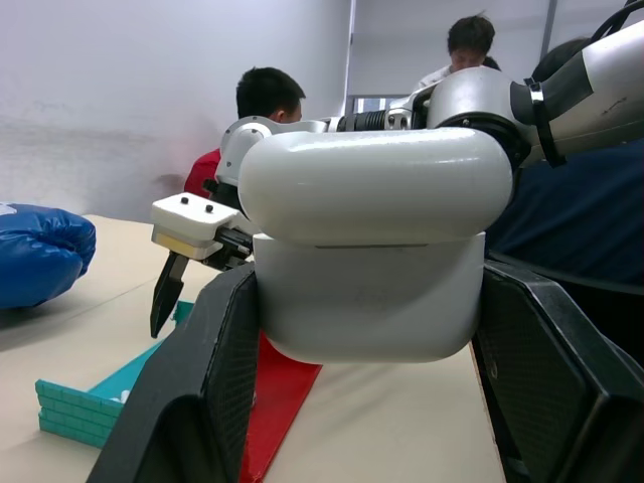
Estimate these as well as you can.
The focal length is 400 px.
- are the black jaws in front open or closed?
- open, spread wide apart
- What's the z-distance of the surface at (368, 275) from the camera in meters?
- approx. 0.085 metres
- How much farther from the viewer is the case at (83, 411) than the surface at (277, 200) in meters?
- approx. 0.158 metres
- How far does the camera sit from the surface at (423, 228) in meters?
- approx. 0.076 metres
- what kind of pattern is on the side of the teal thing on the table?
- a brick-like pattern
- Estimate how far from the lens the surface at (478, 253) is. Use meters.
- approx. 0.085 metres
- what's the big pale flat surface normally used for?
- putting things on and working at
